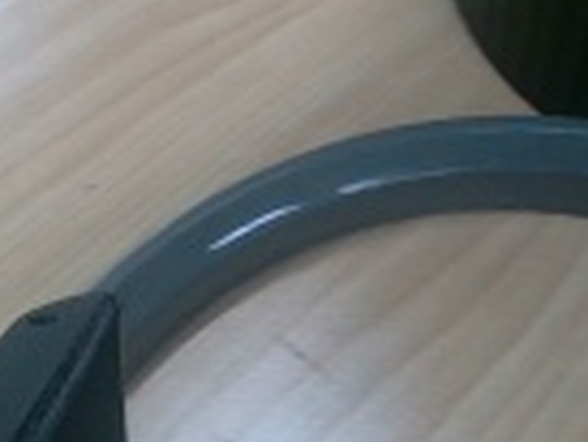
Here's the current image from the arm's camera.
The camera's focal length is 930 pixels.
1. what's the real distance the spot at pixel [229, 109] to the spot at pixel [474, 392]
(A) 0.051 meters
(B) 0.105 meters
B
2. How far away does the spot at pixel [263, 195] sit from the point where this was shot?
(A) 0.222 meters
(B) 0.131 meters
A
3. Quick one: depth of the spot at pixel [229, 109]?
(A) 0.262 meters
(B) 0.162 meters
A
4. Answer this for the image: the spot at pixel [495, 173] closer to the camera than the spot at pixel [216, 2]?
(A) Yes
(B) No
A
